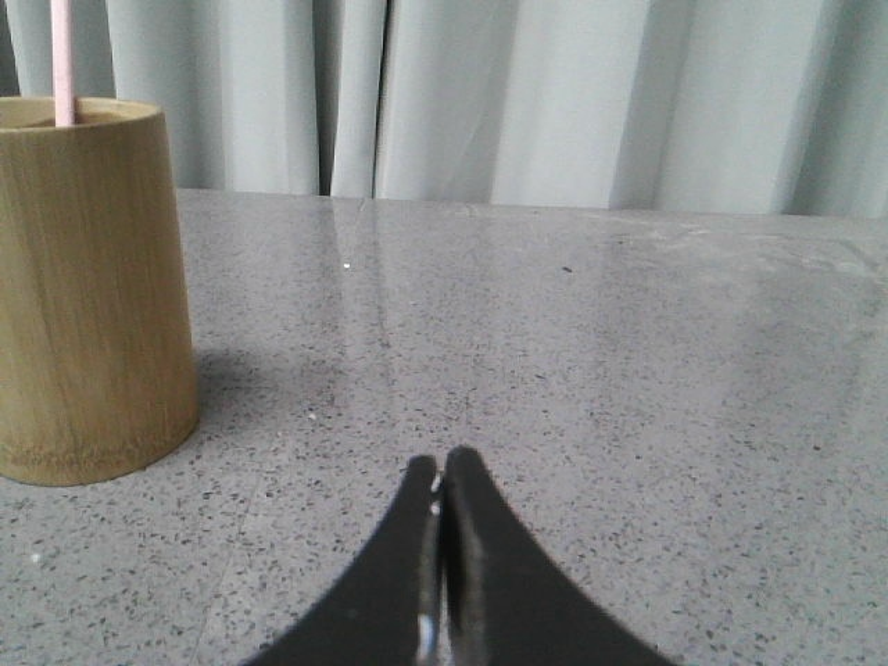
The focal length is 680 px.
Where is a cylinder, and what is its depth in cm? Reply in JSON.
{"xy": [97, 360], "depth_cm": 23.7}
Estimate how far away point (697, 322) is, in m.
0.424
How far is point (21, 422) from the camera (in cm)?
24.1
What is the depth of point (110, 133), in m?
0.219
